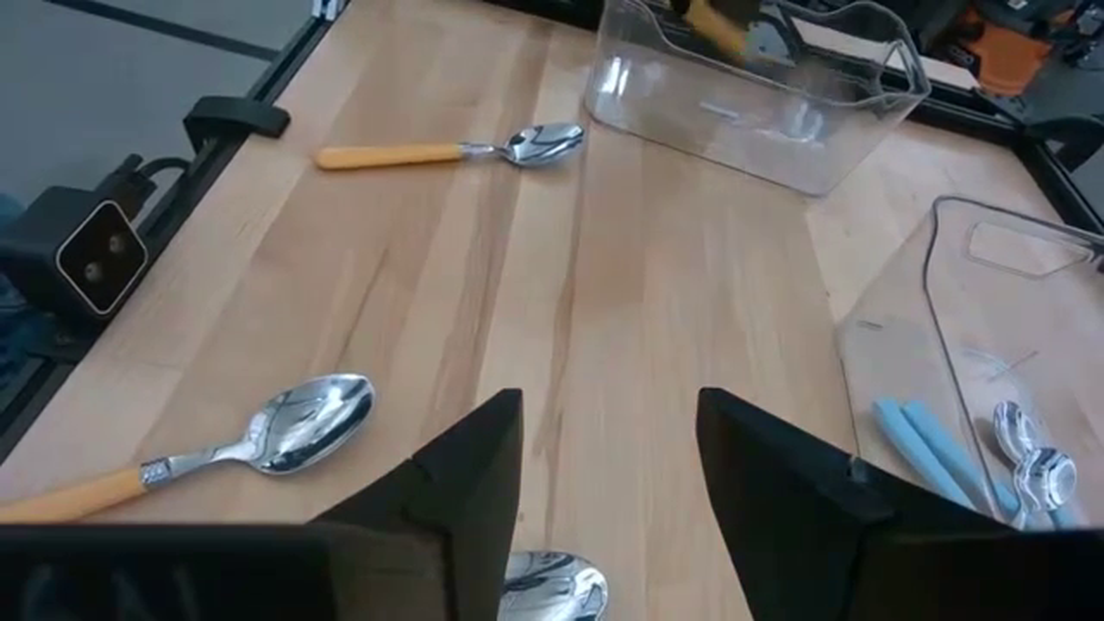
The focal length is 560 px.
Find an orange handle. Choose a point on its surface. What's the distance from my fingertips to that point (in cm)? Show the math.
Where the fingertips would meet: pixel (613, 404), depth ~ 10.9 cm
Orange handle: pixel (338, 157), depth ~ 36.4 cm
Ahead = object depth - fingertip depth = 36.4 - 10.9 = 25.5 cm
Right of the fingertips ~ -15.5 cm
Down from the fingertips ~ -11.8 cm
Straight-line distance = sqrt(ahead**2 + right**2 + down**2) = sqrt(25.5**2 + (-15.5)**2 + (-11.8)**2) = 32.1 cm
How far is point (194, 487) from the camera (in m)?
0.23
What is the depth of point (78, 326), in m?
0.26
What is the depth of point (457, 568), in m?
0.06
